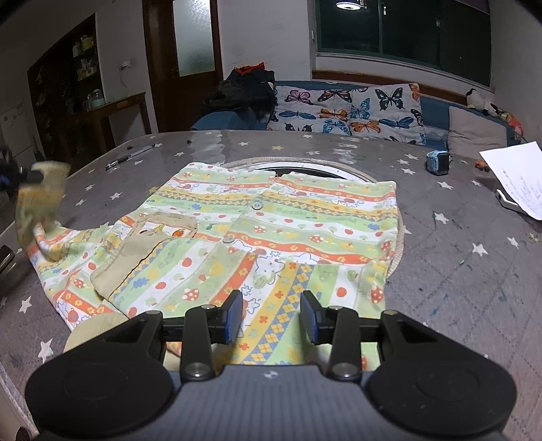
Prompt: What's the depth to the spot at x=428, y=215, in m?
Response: 0.279 metres

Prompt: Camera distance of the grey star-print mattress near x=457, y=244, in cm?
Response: 23.2 centimetres

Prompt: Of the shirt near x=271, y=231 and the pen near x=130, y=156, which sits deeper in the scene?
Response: the pen

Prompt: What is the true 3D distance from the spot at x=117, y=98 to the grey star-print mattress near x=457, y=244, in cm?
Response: 332.0 centimetres

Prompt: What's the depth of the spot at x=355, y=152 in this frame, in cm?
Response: 45.7 centimetres

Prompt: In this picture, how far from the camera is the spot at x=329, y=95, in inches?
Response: 64.7 inches

